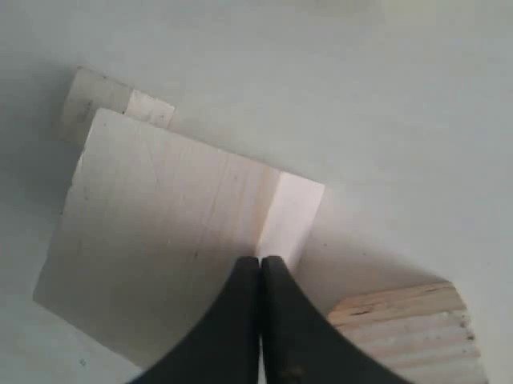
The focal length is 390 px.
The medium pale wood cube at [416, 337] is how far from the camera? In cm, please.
around 13.7cm
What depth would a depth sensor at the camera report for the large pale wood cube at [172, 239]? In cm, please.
around 13.9cm
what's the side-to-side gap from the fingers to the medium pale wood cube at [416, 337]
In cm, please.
right: 5.4cm
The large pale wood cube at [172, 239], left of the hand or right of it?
left
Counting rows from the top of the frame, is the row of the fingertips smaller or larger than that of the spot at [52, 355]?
smaller
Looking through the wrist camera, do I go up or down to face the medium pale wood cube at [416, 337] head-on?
down
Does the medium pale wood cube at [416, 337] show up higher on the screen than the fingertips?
no
